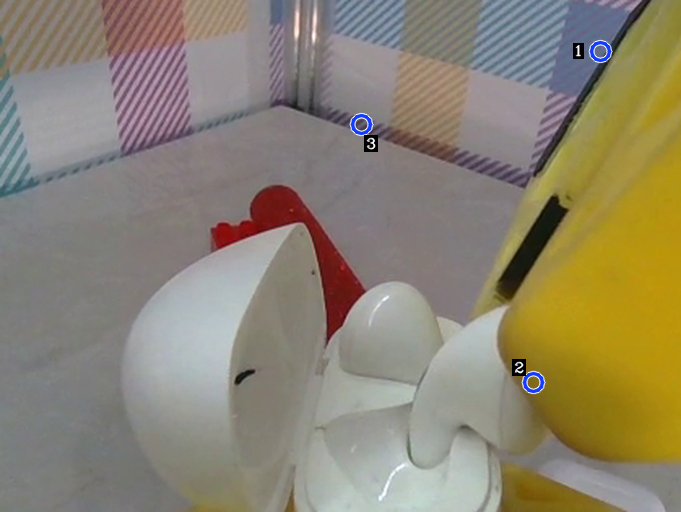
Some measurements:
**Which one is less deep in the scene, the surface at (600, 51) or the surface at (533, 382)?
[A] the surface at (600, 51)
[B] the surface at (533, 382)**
B

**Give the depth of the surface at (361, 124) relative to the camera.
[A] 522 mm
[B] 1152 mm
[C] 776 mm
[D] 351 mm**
C

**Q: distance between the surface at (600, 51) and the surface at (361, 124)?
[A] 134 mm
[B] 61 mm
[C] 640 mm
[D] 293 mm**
D

